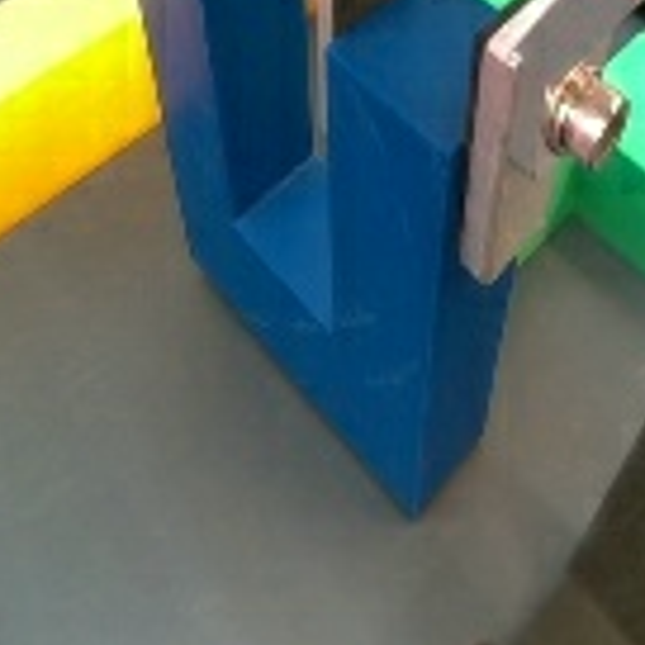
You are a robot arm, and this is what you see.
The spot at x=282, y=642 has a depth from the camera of 188 millimeters.
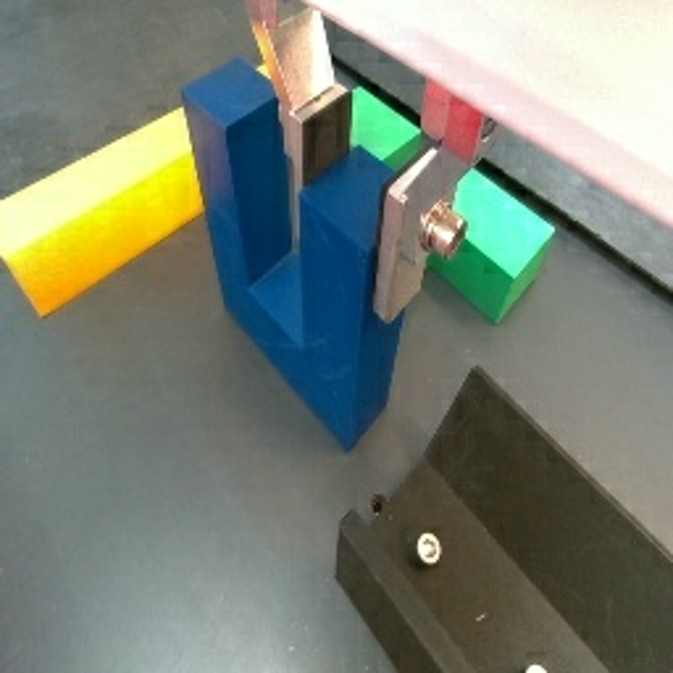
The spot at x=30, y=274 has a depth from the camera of 219 millimeters.
